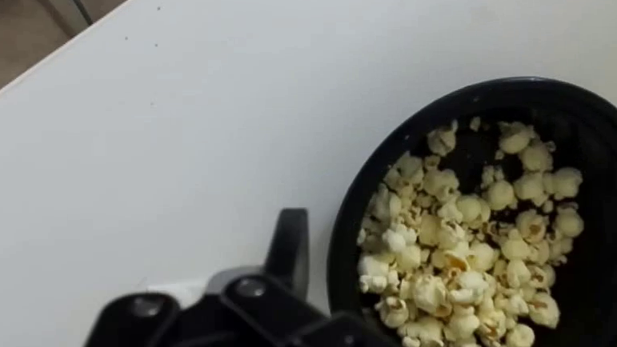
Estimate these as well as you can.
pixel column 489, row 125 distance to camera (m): 0.316
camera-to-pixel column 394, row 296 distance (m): 0.309
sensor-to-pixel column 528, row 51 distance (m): 0.311
